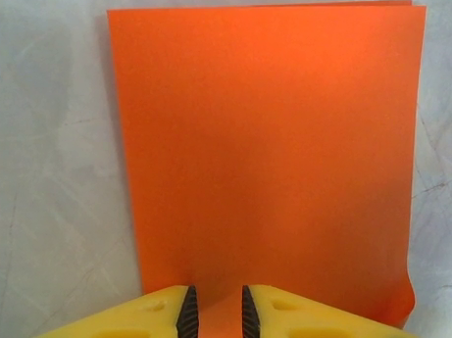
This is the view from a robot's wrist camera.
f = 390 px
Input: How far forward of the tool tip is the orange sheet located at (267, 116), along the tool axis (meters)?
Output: 0.021
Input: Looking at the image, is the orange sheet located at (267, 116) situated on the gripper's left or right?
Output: right
